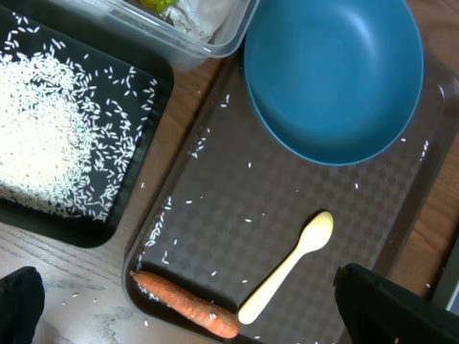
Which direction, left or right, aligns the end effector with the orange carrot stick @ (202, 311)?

Right.

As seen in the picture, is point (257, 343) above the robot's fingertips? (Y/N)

N.

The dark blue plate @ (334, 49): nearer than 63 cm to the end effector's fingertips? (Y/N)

Y.

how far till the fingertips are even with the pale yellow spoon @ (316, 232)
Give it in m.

0.223 m.

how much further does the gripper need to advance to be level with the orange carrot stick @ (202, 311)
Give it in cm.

15.5 cm.

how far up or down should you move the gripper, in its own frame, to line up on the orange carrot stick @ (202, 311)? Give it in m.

Down by 0.201 m.

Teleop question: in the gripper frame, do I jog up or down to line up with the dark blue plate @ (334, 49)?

Up.

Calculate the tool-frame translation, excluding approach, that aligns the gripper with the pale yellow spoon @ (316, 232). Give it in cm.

Right by 15.2 cm, then down by 15.0 cm.

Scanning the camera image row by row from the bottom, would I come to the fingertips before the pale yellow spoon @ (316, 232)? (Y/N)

Y.

